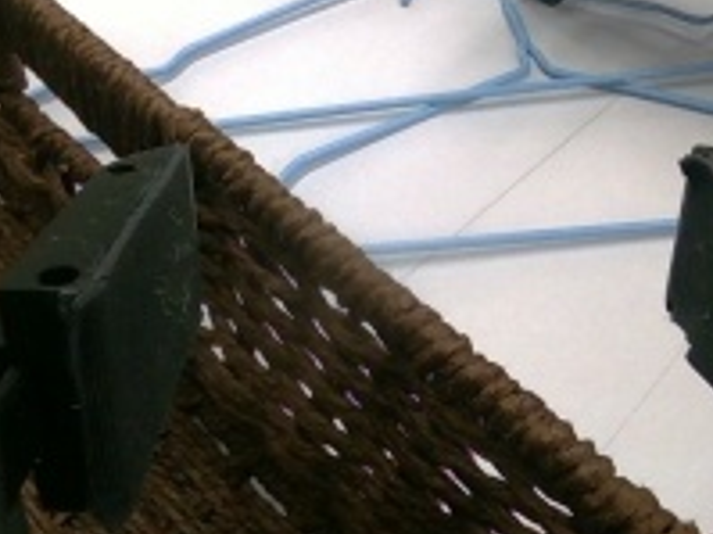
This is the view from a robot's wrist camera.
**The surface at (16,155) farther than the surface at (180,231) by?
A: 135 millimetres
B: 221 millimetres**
A

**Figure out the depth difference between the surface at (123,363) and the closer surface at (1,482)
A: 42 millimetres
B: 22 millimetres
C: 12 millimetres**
B

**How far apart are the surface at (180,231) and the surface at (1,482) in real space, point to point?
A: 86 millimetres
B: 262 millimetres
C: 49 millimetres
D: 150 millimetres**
C

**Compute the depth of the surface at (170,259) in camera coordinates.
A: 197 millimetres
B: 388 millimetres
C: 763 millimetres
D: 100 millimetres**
D

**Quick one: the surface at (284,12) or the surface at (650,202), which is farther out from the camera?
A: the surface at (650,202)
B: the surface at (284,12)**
B

